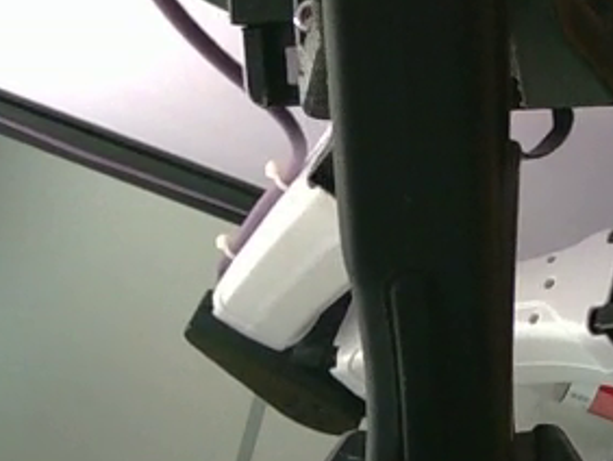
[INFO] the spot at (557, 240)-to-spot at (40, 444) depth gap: 54 centimetres.
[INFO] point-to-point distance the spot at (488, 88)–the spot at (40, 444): 130 centimetres.
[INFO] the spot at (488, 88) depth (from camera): 7 centimetres.
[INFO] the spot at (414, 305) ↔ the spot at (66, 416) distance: 122 centimetres.
